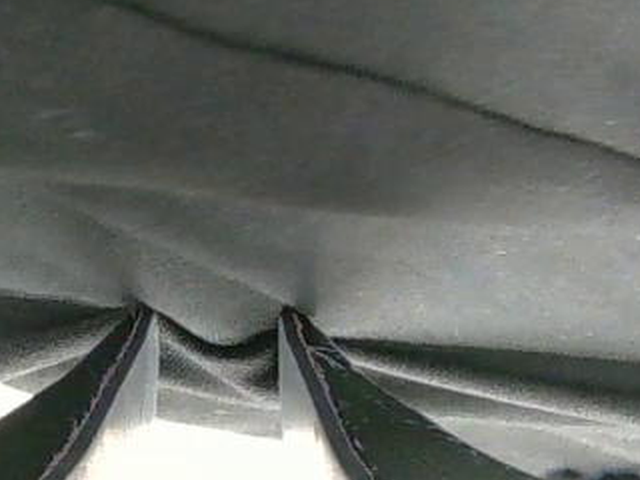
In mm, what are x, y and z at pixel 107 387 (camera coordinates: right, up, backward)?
(-28, -19, -100)

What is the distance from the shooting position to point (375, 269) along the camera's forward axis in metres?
0.132

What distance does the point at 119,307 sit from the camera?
128 mm

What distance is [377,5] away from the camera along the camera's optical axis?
0.095 m

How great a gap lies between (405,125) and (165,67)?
33mm

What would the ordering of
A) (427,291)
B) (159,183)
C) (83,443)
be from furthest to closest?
(427,291) → (159,183) → (83,443)

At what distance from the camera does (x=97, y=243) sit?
0.394ft

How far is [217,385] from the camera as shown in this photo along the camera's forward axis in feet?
0.471

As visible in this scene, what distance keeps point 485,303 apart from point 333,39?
63 millimetres

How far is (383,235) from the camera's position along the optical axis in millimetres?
126

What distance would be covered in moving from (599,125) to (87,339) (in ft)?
0.278

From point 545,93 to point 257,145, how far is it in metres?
0.039

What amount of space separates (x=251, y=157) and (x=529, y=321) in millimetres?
67

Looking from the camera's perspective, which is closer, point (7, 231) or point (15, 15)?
point (15, 15)

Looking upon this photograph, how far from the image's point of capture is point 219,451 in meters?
0.198

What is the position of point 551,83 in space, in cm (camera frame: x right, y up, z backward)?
(3.0, 2.0, -10.6)

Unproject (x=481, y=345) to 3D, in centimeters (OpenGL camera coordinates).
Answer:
(3.0, -2.0, -15.2)

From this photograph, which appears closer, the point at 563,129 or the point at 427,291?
the point at 563,129

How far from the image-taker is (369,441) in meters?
0.086

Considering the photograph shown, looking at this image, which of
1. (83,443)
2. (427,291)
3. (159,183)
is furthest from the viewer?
(427,291)

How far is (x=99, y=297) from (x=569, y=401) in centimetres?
9.4

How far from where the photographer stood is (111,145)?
10.2cm
